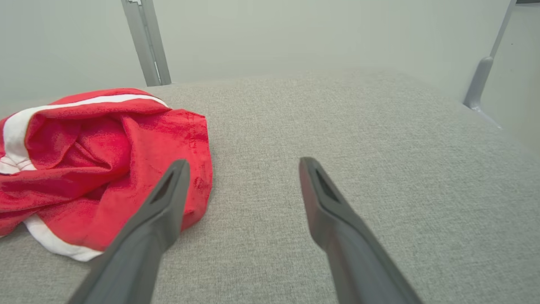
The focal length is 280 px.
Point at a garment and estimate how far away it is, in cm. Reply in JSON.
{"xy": [71, 160], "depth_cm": 23.1}
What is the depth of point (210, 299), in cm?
18.0
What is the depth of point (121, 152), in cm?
22.4
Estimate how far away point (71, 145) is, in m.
0.23
